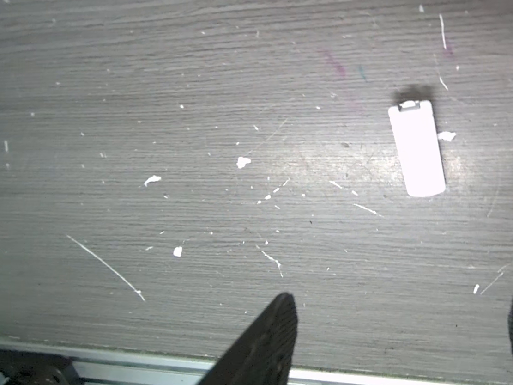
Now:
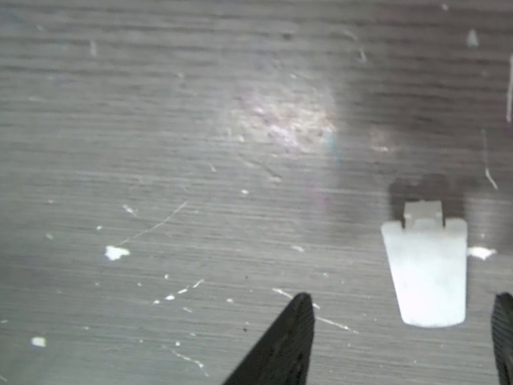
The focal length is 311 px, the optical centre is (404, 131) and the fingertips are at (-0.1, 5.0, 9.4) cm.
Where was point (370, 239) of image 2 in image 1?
[385, 133]
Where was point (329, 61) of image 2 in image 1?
[360, 27]
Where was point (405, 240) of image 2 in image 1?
[401, 120]
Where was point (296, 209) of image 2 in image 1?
[345, 116]
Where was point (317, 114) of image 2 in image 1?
[355, 55]
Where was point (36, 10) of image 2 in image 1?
[237, 19]
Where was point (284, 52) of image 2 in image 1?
[340, 25]
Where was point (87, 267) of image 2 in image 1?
[224, 176]
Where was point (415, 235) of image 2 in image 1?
[405, 114]
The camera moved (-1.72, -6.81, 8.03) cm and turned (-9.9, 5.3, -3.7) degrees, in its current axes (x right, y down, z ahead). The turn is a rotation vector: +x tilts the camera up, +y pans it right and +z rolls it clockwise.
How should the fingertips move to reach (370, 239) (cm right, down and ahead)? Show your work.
In image 1: (385, 133)
Lens distortion: small
Without the rotation = (385, 133) rotated by (9.9, -5.3, 3.7) degrees = (357, 76)
Shift in y = 76 - 239 = -163 px
Pixels from centre = 76 - 131 = -55 px
Depth = (focal length * move down - pixels from centre * move ahead) / shift = (311 * (-6.81) - (-55) * 8.03) / (-163) = (-2117.91 - (-441.65)) / (-163) = -1676.26 / (-163) = 10.3 cm
Right of the camera: about -1.1 cm
Down from the camera: about 3.4 cm
Offset = (right, down, depth) - fingertips = (-1.1, 3.4, 10.3) - (-0.1, 5.0, 9.4) = (-1.0, -1.6, 0.9) cm
If I closed now, would that point be between the fingertips? no
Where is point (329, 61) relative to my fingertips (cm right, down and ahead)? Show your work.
In image 1: (360, 27)
Lens distortion: small, but non-square pixels can throw off triangulation
Estimated depth: about 7.7 cm
Right of the camera = (x - centre x) * depth / focal length = (329 - 404) * 7.7 / 311 = -1.9 cm
Down from the camera = (y - centre y) * depth / focal length = (61 - 131) * 7.7 / 311 = -1.7 cm
Offset = (right, down, depth) - fingertips = (-1.9, -1.7, 7.7) - (-0.1, 5.0, 9.4) = (-1.8, -6.7, -1.7) cm
If I closed now, would that point be between the fingertips? no
